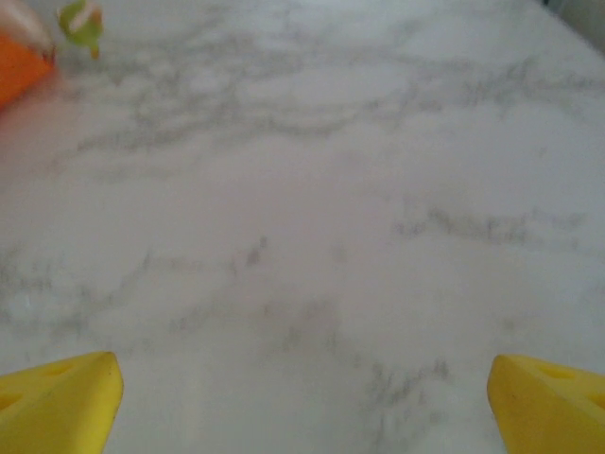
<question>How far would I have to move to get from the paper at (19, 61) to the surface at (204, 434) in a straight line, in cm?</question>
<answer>25.3</answer>
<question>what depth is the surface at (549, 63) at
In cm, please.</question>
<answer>28.3</answer>
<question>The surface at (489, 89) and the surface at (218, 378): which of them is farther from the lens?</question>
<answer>surface at (489, 89)</answer>
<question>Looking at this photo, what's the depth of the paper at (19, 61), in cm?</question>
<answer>23.3</answer>
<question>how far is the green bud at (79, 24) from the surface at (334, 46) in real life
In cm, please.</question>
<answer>18.6</answer>
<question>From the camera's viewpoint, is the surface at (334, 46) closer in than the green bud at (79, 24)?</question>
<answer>No</answer>
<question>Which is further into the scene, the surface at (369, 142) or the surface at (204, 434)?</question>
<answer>surface at (369, 142)</answer>
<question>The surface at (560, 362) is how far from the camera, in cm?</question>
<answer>14.1</answer>
